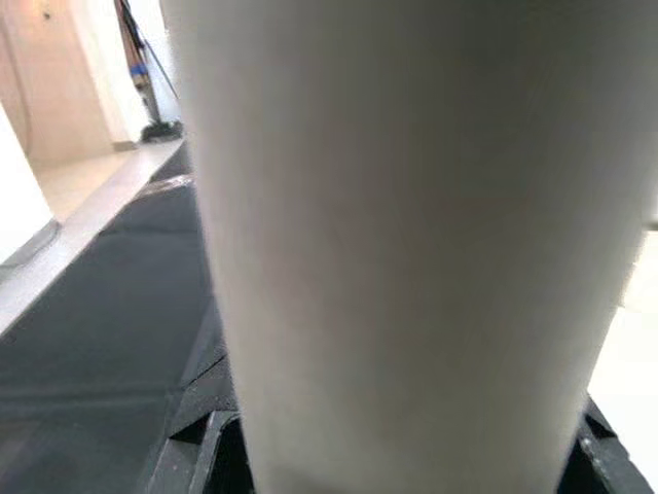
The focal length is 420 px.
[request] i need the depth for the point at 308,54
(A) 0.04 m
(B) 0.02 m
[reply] A
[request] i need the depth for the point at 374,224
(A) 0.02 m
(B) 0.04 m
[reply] B
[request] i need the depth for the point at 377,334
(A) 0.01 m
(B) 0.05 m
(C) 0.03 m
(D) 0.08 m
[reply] B
